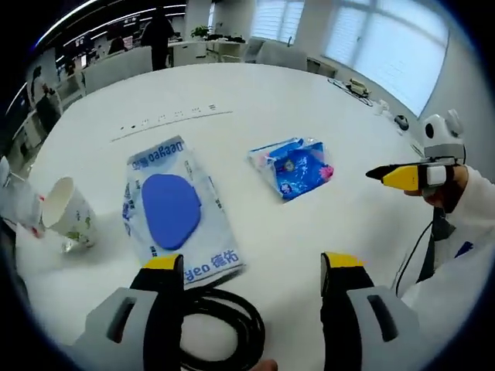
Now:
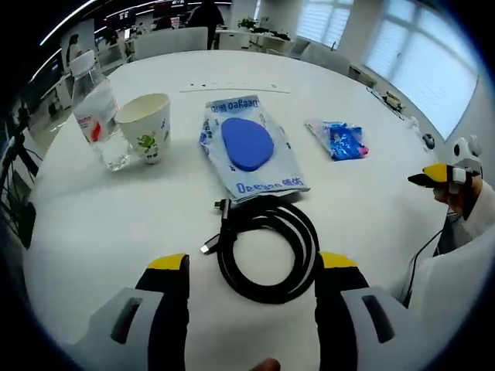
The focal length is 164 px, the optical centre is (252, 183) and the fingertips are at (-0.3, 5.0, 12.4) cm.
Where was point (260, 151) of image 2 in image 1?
[183, 221]
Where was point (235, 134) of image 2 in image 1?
[156, 199]
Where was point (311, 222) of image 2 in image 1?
[251, 304]
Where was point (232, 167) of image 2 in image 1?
[153, 249]
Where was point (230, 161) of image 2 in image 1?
[152, 241]
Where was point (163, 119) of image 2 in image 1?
[76, 211]
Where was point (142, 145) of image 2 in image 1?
[72, 238]
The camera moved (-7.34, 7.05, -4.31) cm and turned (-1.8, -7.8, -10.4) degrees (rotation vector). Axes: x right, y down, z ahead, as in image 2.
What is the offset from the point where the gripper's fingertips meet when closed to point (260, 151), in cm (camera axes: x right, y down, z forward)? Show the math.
Match in image 1: (183, 221)
Lens distortion: too large to triangulate
Depth ~ 22.9 cm
Right of the camera = (x - centre x) * depth / focal length = (260 - 252) * 22.9 / 164 = 1.1 cm
Down from the camera = (y - centre y) * depth / focal length = (151 - 183) * 22.9 / 164 = -4.5 cm
Offset = (right, down, depth) - fingertips = (1.1, -4.5, 22.9) - (-0.3, 5.0, 12.4) = (1.4, -9.5, 10.5) cm
Between the fingers? no
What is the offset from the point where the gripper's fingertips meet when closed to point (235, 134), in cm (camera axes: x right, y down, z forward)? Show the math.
Match in image 1: (156, 199)
Lens distortion: too large to triangulate
Depth ~ 24.1 cm
Right of the camera ~ -2.6 cm
Down from the camera ~ -7.5 cm
Offset = (right, down, depth) - fingertips = (-2.6, -7.5, 24.1) - (-0.3, 5.0, 12.4) = (-2.3, -12.5, 11.7) cm
Between the fingers? no
